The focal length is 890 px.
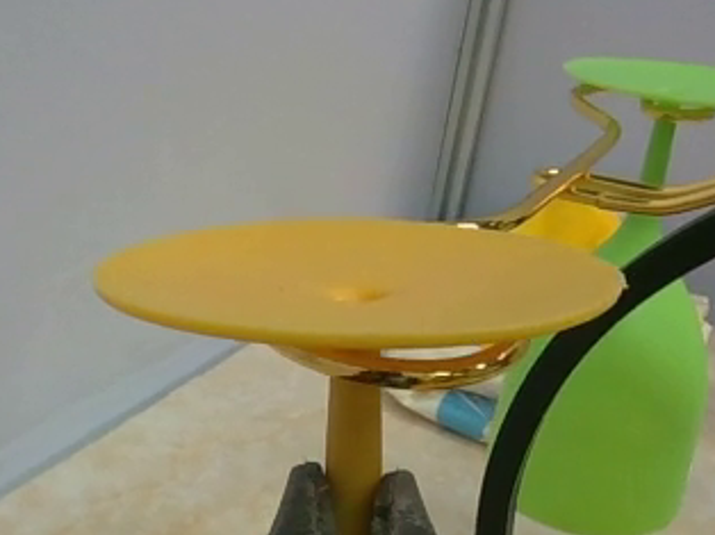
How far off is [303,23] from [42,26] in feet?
0.748

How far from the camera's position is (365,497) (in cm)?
12.7

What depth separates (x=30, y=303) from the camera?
0.474m

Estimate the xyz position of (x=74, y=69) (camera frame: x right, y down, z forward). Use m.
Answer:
(-0.142, -0.098, 0.457)

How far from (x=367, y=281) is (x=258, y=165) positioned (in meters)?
0.508

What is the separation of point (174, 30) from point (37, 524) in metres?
0.277

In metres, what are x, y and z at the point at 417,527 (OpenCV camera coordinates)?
(0.008, 0.034, 0.113)

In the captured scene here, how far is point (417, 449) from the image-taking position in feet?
1.761

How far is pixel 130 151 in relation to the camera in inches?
20.04

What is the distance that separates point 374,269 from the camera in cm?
13.2

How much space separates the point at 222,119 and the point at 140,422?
0.645ft

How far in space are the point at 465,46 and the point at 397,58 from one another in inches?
5.00

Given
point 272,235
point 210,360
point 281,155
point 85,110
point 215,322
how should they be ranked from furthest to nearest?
point 281,155
point 210,360
point 85,110
point 272,235
point 215,322

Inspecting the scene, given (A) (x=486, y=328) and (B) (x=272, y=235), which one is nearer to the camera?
(A) (x=486, y=328)

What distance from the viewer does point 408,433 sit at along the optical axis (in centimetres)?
55.1

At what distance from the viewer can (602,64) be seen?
1.079 ft

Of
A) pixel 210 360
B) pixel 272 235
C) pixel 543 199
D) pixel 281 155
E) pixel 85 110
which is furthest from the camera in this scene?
pixel 281 155

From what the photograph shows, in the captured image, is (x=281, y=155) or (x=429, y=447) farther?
(x=281, y=155)

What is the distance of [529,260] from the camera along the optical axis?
0.451 feet

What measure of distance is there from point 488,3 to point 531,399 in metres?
0.655

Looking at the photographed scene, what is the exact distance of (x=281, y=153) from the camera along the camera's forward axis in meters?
0.647

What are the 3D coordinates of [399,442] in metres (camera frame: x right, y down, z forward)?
(0.026, 0.108, 0.542)
